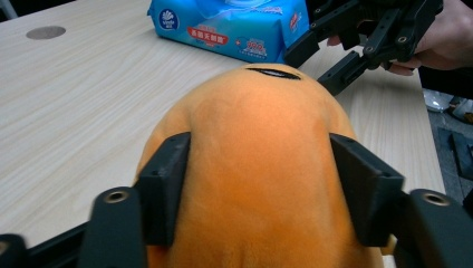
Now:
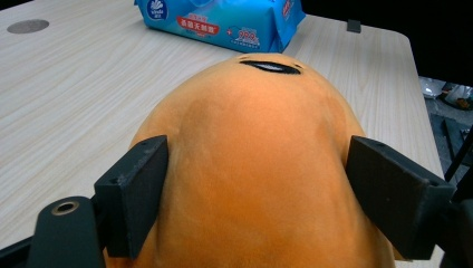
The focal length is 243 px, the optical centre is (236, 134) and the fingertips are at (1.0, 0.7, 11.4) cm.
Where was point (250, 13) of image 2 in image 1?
[258, 25]
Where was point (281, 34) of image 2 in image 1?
[288, 45]
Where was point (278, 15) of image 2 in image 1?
[285, 27]
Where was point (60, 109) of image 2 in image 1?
[74, 114]
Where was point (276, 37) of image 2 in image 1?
[282, 48]
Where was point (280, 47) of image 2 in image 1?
[286, 58]
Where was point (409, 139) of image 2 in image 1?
[412, 153]
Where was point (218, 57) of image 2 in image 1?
[226, 67]
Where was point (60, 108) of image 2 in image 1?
[74, 112]
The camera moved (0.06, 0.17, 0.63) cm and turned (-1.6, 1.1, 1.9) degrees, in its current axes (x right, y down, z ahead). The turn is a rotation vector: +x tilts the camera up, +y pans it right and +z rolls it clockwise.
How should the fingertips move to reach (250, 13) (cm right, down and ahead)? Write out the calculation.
Match in image 1: (258, 25)
Lens distortion: small
With the camera's turn undone = (258, 25) rotated by (1.6, -1.1, -1.9) degrees = (250, 16)
Shift in y = 16 − 13 = 3 px, too small to triangulate
Depth ≈ 27.5 cm
Right of the camera = (x − centre x) × depth / focal length = (250 − 236) × 27.5 / 243 = 1.6 cm
Down from the camera = (y − centre y) × depth / focal length = (13 − 134) × 27.5 / 243 = -13.7 cm
Offset = (right, down, depth) − fingertips = (1.6, -13.7, 27.5) − (1.0, 0.7, 11.4) = (0.6, -14.4, 16.1) cm
Between the fingers? no
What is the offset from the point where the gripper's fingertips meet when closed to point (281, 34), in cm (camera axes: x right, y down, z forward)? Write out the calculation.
Match in image 1: (288, 45)
Lens distortion: small
With the camera's turn undone = (288, 45) rotated by (1.6, -1.1, -1.9) degrees = (281, 36)
Shift in y = 36 − 34 = 2 px, too small to triangulate
Depth ≈ 29.4 cm
Right of the camera = (x − centre x) × depth / focal length = (281 − 236) × 29.4 / 243 = 5.4 cm
Down from the camera = (y − centre y) × depth / focal length = (34 − 134) × 29.4 / 243 = -12.1 cm
Offset = (right, down, depth) − fingertips = (5.4, -12.1, 29.4) − (1.0, 0.7, 11.4) = (4.4, -12.8, 18.0) cm
Between the fingers? no
